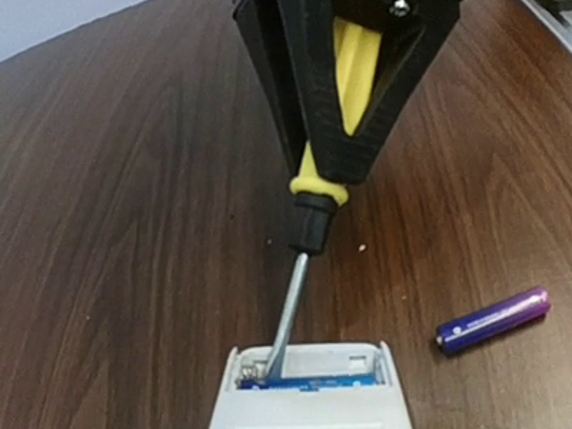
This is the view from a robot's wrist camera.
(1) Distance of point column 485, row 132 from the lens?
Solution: 0.228 m.
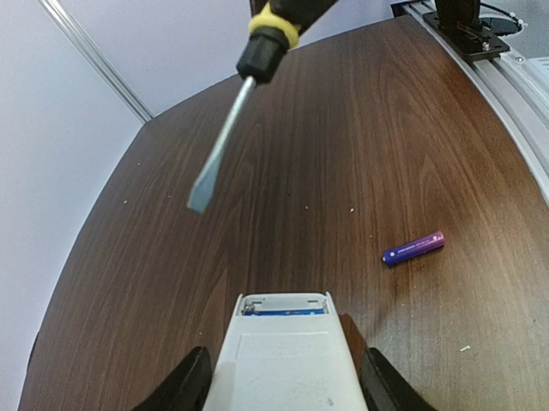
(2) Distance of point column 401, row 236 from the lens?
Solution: 0.193 m.
